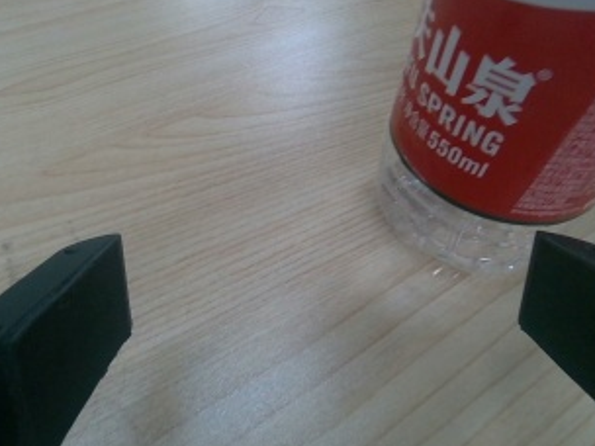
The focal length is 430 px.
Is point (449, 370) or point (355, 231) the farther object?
point (355, 231)

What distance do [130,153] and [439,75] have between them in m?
0.119

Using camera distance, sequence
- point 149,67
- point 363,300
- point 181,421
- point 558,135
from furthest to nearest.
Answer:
point 149,67, point 363,300, point 181,421, point 558,135

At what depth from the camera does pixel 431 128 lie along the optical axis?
106mm

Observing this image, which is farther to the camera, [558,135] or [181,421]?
[181,421]

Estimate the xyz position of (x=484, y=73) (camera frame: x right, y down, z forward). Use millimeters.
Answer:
(37, -30, 87)

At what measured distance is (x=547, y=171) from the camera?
9.6cm

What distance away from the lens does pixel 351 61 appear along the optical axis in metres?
0.210

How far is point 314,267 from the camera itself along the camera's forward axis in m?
0.143

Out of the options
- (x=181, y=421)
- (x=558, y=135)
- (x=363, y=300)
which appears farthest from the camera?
(x=363, y=300)

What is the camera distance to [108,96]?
0.599 feet

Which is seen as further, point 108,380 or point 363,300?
point 363,300

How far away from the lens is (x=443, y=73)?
9.6 centimetres

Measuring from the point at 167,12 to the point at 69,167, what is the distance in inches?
4.42

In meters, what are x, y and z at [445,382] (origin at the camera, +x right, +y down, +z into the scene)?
(0.043, 0.046, 0.125)

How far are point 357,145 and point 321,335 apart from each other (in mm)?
83

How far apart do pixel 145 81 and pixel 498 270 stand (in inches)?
6.51

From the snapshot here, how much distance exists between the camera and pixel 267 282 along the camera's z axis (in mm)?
138

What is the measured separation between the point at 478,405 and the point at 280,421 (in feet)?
0.185

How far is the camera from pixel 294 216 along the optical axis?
0.507 feet

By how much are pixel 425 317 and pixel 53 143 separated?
0.154 m

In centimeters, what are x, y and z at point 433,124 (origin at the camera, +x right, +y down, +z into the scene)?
(3.3, -2.4, 10.5)

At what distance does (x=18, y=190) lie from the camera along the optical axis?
150 millimetres
